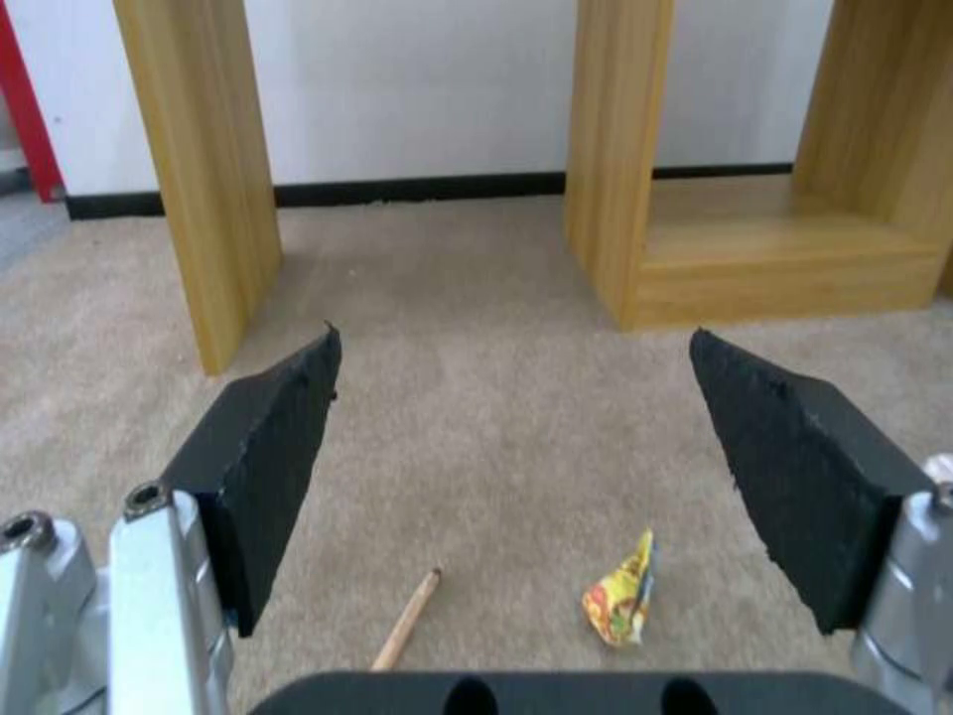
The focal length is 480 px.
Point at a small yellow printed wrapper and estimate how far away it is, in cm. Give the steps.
Pixel: (623, 594)
Edge pixels: (592, 586), (651, 588)
Apparent size = √((651 − 592)² + (588 − 586)²) = 59 px
Real size ≈ 5.8 cm
Depth = focal length × real size ÷ apparent size = 480 × 5.8 ÷ 59 = 47.2 cm
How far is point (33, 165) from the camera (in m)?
1.317
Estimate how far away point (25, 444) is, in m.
0.635
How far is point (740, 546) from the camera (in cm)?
51.6
